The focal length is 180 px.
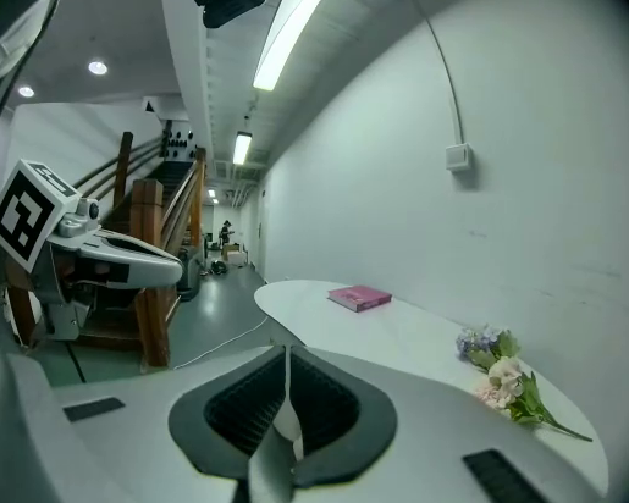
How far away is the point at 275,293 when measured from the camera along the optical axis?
27.55 inches

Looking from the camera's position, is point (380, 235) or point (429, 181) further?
point (380, 235)

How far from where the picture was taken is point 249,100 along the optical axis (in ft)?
6.089

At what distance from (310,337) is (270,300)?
25.0cm

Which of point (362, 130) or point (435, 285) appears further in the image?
point (362, 130)

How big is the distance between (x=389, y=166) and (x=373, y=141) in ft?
0.690

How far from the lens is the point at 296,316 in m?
0.522

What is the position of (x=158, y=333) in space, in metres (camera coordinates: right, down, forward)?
(-1.025, 0.546, 0.900)

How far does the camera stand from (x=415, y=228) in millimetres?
712

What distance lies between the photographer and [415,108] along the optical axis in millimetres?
649

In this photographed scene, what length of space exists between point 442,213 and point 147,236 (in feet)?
4.823

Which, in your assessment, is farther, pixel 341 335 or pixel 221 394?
pixel 341 335

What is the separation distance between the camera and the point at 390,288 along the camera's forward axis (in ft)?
2.712

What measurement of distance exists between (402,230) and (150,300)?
1458mm

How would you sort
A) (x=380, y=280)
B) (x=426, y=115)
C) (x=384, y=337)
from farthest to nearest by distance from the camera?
(x=380, y=280)
(x=426, y=115)
(x=384, y=337)

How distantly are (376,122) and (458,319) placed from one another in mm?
974

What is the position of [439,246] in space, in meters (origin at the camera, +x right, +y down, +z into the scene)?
(0.450, -0.023, 0.618)

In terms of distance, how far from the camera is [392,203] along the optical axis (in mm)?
823

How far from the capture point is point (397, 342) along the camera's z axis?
41.5 centimetres

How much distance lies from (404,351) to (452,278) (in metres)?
0.347

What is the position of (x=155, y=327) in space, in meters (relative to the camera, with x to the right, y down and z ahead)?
(-1.028, 0.498, 0.890)

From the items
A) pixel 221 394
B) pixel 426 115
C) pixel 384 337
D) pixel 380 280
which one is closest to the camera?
pixel 221 394

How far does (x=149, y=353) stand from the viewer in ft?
2.836
